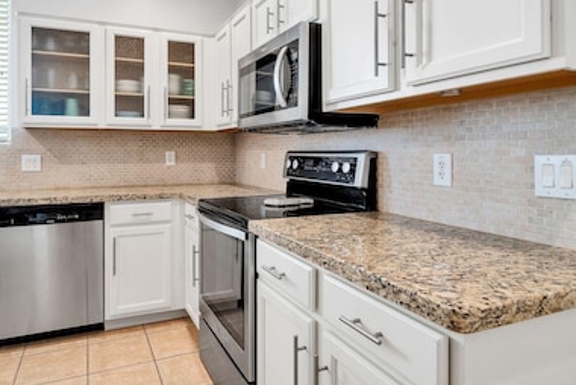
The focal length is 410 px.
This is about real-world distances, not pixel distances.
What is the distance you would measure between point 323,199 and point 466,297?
1328 mm

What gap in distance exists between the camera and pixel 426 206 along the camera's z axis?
5.25ft

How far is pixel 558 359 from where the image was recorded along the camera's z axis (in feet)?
2.94

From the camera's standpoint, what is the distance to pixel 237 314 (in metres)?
1.77

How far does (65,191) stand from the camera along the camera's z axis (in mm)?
2635

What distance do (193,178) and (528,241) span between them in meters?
2.61

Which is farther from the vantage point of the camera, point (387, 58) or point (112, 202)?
point (112, 202)

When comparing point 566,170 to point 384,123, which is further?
point 384,123

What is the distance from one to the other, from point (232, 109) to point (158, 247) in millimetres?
1044

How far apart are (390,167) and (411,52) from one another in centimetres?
66

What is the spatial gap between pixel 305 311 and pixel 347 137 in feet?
3.39

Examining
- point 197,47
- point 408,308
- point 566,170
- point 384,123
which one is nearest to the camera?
point 408,308

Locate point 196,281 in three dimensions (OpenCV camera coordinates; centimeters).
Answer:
(-58, 53, 253)

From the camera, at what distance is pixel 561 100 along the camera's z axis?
1148mm

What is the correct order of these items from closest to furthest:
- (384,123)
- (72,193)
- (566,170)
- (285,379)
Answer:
(566,170)
(285,379)
(384,123)
(72,193)

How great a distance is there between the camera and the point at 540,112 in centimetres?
120

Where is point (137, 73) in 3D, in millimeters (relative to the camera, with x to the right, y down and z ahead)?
(-1111, -875, 2832)

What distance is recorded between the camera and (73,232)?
2446 millimetres

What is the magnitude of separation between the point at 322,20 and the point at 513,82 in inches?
31.6

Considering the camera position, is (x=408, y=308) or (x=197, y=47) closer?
(x=408, y=308)

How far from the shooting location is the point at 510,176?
51.3 inches

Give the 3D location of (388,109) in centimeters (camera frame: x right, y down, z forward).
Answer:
(39, -34, 164)

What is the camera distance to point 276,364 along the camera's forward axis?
1.46 meters
